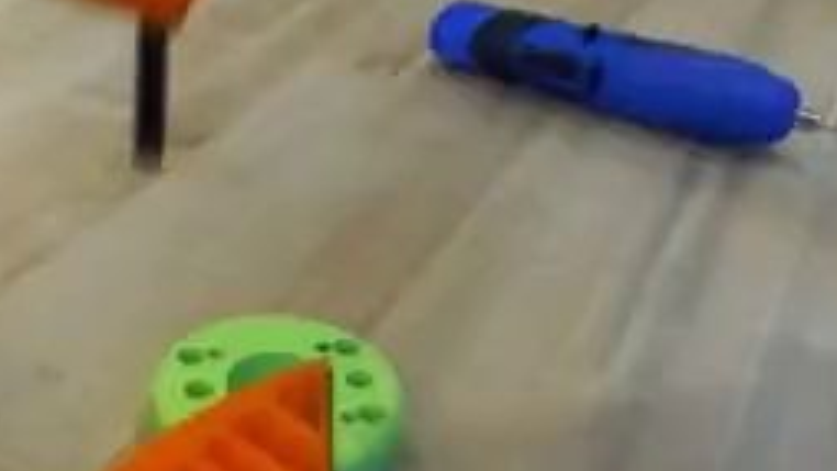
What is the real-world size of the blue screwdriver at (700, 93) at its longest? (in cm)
23.4
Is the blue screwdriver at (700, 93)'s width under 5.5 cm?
yes
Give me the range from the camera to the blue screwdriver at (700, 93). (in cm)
63.1
